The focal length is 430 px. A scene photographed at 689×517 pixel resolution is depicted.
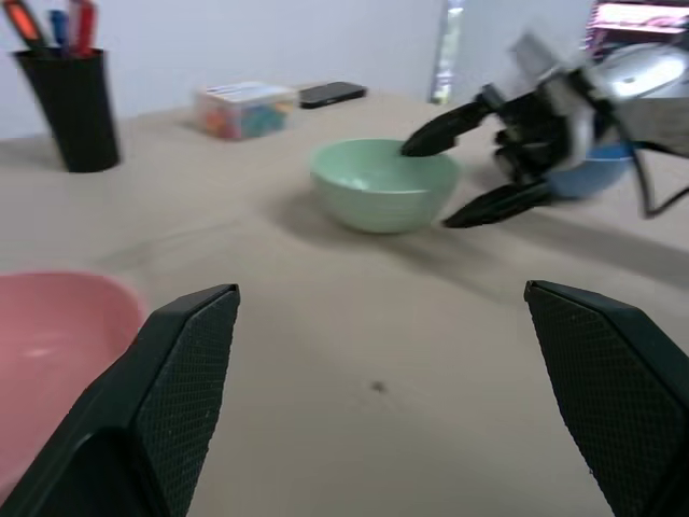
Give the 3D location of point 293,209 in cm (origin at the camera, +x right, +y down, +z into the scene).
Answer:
(-5.2, -5.1, 42.5)

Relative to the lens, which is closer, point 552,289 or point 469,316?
point 552,289

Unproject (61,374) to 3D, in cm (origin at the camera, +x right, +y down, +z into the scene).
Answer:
(-16.3, 6.6, 24.0)

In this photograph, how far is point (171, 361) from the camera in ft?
0.216

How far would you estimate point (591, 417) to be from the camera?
0.249 feet

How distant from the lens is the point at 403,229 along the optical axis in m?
0.378

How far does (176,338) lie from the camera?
0.070 meters

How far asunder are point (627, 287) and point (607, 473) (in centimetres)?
32.0

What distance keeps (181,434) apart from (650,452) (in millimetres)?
72

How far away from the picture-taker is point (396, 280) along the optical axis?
32.9cm

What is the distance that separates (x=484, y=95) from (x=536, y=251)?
0.141 metres

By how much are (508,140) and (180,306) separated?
0.334 meters

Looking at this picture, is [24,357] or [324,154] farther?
[324,154]

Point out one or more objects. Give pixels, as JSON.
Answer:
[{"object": "pink bowl", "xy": [54, 335]}, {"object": "green bowl", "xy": [381, 185]}]

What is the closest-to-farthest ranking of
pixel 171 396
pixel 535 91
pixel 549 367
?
pixel 171 396
pixel 549 367
pixel 535 91

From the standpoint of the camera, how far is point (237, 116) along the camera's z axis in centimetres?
57.9

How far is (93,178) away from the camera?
482mm

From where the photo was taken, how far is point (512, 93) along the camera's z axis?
33.6 centimetres
